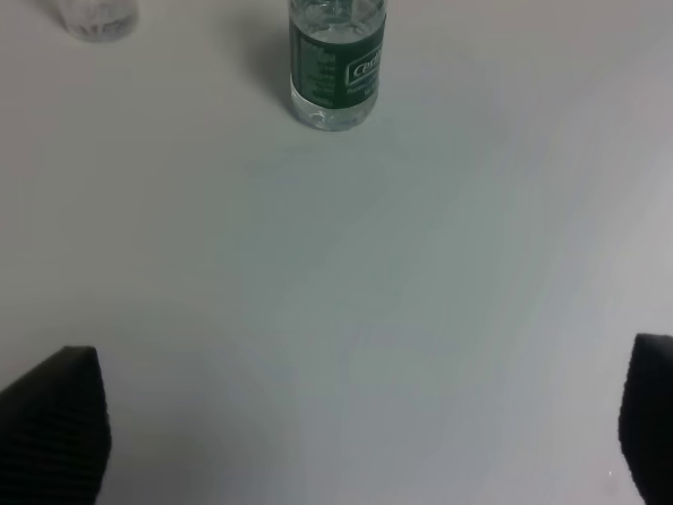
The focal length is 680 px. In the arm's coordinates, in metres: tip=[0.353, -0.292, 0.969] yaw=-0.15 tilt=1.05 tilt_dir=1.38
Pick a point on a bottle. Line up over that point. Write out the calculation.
Bottle: at (337, 55)
Spot straight below the gripper: below the image
Gap right in the image ≈ 0.001 m
Gap up in the image ≈ 0.281 m
Image right, in the arm's axes = (cos(yaw), sin(yaw)) = (cos(-0.15), sin(-0.15)) = (0.989, -0.149)
Image up, in the arm's axes = (-sin(yaw), cos(yaw)) = (0.149, 0.989)
Move = gap right * image right + gap up * image up = 0.001 * (0.989, -0.149) + 0.281 * (0.149, 0.989) = (0.043, 0.278) m
New position = tip + move = (0.353, -0.292) + (0.043, 0.278) = (0.396, -0.014) m
Length of the move = sqrt(0.043^2 + 0.278^2) = 0.281 m
Lined up before the move (within 0.02 m)? 0.281 >= 0.02, so no
